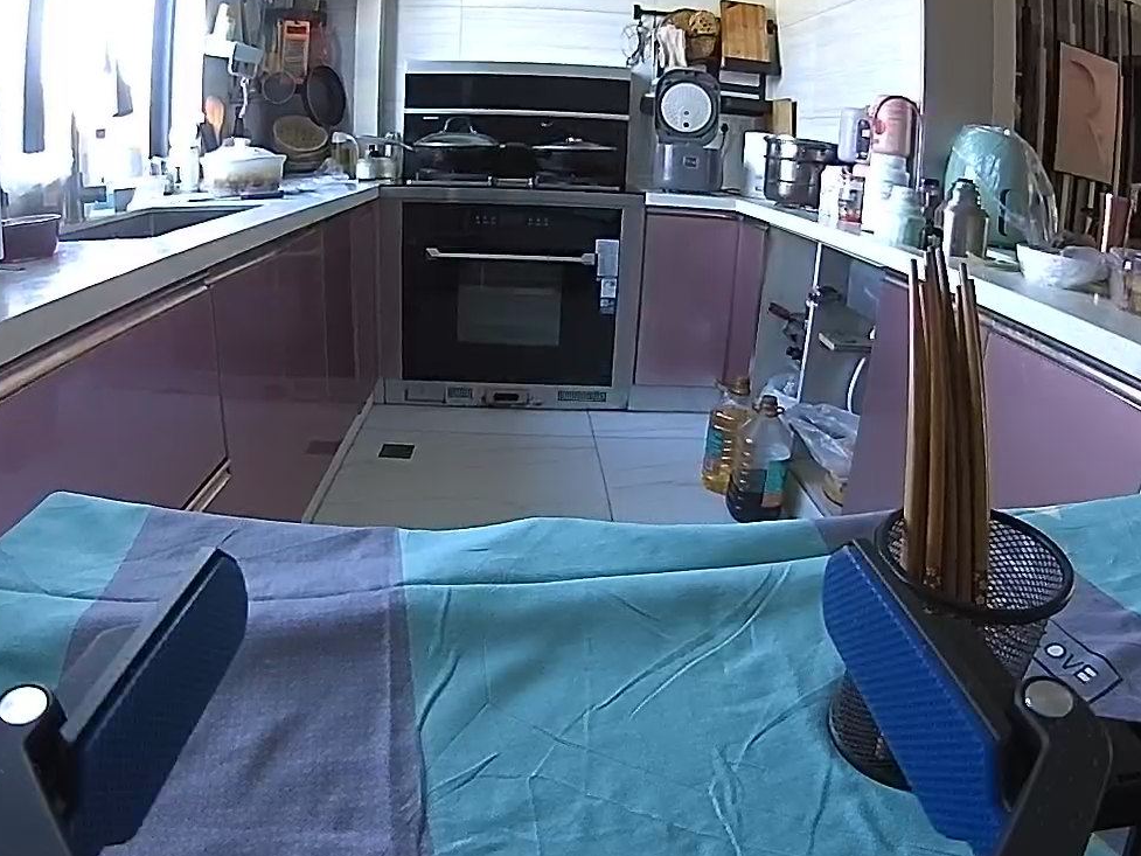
Can I get the width of the oven at (515, 285) (m)? Roughly is fine. Answer: 0.8
